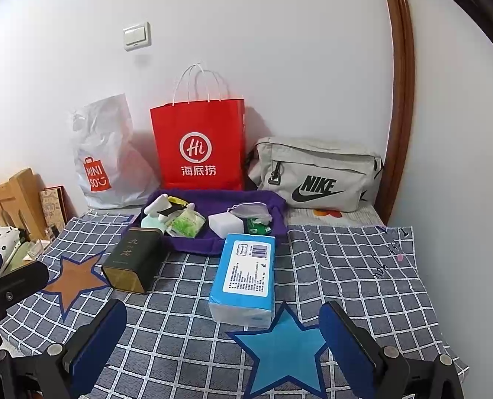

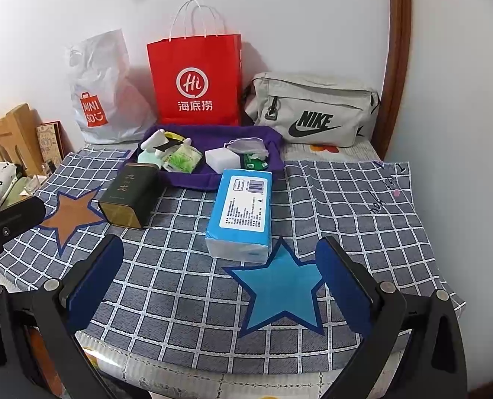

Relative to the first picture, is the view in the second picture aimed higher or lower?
Lower.

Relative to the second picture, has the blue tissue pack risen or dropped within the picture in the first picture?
Dropped.

